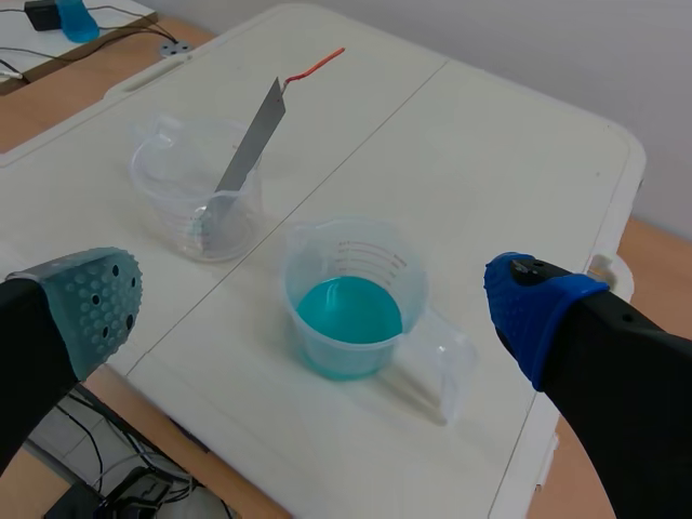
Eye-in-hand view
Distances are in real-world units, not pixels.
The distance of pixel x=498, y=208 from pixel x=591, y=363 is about 37.8 centimetres.
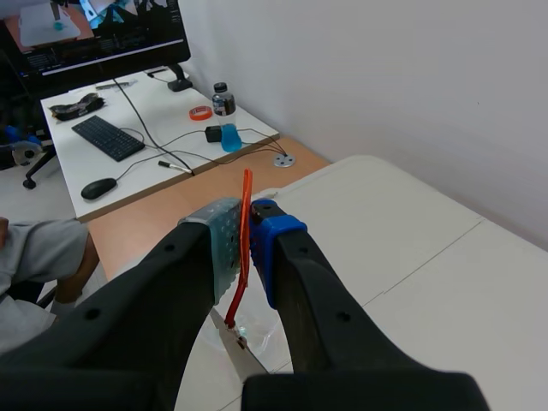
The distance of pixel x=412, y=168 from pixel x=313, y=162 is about 35.4 centimetres.
